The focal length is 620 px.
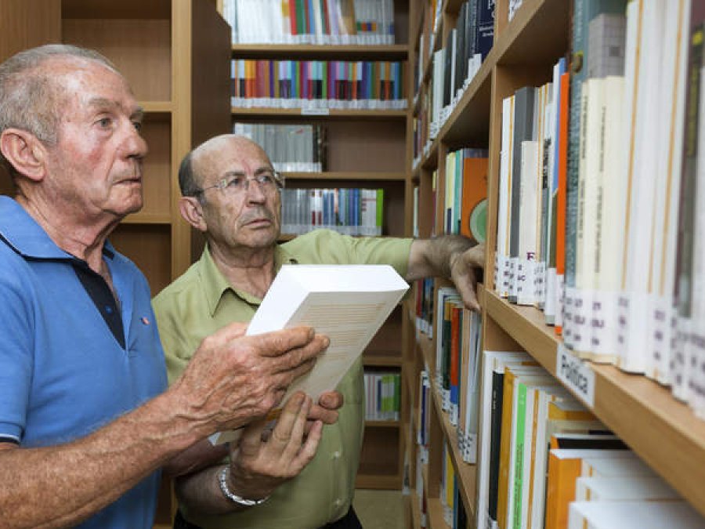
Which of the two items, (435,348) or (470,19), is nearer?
(470,19)

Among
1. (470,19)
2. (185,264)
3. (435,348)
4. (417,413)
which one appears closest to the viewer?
(470,19)

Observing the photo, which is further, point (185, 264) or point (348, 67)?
point (348, 67)

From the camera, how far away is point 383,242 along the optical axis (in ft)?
6.62

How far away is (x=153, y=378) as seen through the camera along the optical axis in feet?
4.10

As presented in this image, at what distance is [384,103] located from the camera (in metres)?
3.72

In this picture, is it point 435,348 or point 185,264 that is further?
point 185,264

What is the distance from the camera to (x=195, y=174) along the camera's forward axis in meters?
1.89

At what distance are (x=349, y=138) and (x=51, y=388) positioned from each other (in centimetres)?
318

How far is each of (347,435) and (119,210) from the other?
90cm

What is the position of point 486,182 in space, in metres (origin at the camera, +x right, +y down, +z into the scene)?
(0.31, -0.19, 1.41)

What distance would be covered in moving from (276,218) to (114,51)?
92 centimetres

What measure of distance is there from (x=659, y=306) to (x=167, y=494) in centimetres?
212

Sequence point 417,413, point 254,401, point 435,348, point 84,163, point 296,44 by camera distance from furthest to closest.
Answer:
point 296,44 → point 417,413 → point 435,348 → point 84,163 → point 254,401

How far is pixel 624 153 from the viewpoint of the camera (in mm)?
477

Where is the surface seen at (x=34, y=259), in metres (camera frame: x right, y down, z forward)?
(-0.55, -0.01, 1.06)

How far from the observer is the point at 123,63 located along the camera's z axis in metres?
2.20

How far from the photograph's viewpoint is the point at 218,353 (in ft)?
2.85

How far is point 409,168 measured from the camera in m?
3.60

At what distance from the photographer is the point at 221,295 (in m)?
1.71

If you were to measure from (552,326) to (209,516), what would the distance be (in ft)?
3.98

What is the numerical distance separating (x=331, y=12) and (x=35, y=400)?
3.17m

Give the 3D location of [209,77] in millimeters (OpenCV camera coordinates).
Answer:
(-535, -701, 2315)
